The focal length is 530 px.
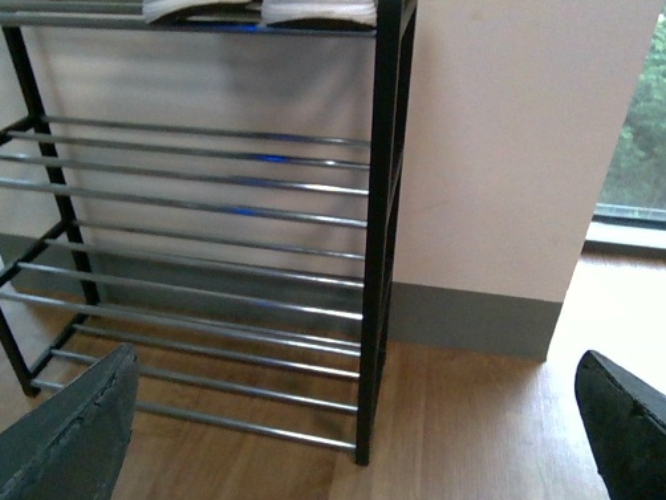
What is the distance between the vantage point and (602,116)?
1.890 ft

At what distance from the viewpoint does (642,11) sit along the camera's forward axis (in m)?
0.515

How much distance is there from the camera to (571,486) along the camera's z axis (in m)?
0.654

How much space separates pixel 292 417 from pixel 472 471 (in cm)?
24.4

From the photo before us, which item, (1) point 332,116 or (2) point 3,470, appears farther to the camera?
(1) point 332,116

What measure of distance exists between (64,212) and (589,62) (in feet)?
2.396

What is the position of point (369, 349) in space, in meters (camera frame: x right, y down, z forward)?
(0.039, 0.108, 0.575)

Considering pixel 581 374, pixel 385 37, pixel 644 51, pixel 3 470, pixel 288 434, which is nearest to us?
pixel 3 470

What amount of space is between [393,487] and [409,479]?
0.079 ft

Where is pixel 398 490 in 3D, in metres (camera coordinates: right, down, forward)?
(0.080, 0.292, 0.646)

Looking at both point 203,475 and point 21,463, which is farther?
point 203,475

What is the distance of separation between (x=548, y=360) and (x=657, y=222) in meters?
0.505

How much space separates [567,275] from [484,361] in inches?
7.28

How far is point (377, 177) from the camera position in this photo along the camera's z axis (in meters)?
0.443

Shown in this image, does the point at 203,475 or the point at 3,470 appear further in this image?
the point at 203,475

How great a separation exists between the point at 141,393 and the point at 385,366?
36.3 centimetres

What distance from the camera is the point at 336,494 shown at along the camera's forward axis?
0.640 meters

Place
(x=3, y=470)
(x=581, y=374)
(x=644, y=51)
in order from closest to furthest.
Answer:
1. (x=3, y=470)
2. (x=581, y=374)
3. (x=644, y=51)

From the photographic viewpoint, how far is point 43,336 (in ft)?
2.769

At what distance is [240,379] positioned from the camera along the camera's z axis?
2.570 feet

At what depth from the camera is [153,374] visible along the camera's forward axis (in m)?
0.772

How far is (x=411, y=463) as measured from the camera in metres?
0.676

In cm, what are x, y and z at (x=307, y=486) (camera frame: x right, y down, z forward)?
(-3.2, 29.0, 64.8)
